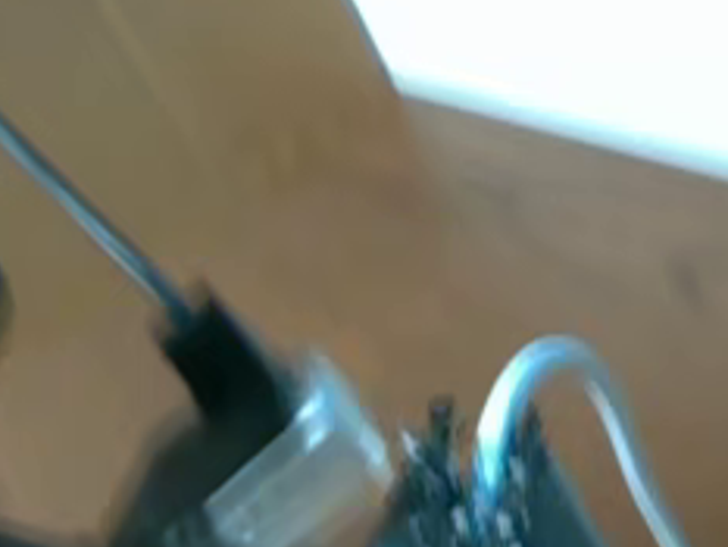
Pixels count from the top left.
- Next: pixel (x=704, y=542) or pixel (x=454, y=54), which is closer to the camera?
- Pixel (x=704, y=542).
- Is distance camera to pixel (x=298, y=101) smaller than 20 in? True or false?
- False.
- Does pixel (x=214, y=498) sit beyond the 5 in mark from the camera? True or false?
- True.
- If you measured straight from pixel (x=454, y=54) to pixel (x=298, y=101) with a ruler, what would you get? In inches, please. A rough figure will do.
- Approximately 7 in.
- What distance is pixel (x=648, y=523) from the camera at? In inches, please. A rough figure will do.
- Approximately 21 in.
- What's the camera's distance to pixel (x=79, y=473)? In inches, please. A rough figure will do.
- Approximately 32 in.
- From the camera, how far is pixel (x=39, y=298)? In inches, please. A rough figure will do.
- Approximately 39 in.
